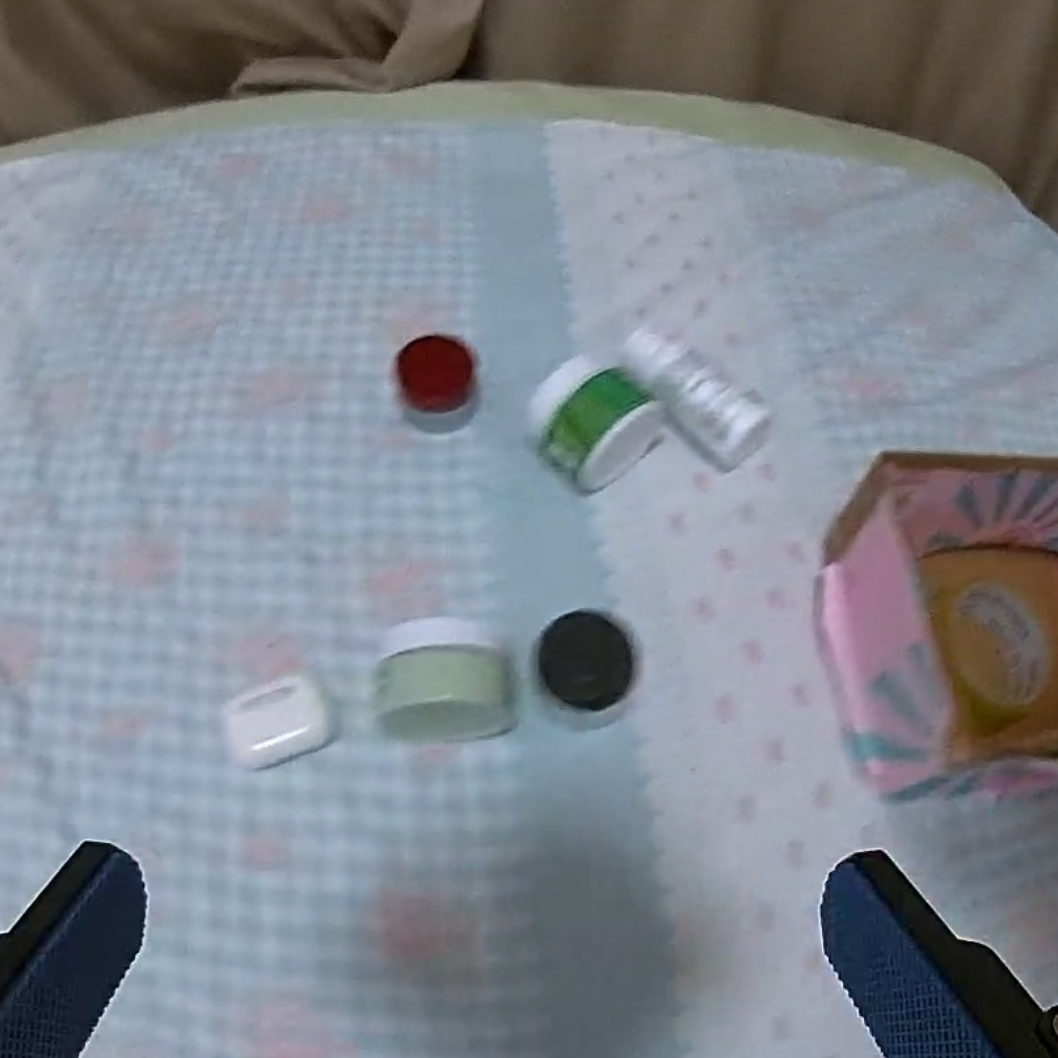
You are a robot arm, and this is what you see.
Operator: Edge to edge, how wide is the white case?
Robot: That'd be about 0.065 metres.
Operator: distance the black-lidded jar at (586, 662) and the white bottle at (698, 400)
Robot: approx 0.211 metres
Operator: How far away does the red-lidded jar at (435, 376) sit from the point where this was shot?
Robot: Roughly 0.522 metres from the viewpoint.
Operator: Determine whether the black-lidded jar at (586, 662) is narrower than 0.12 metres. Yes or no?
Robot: yes
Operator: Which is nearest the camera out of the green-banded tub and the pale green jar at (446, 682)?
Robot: the pale green jar
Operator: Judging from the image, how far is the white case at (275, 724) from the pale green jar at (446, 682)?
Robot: They're about 0.108 metres apart.
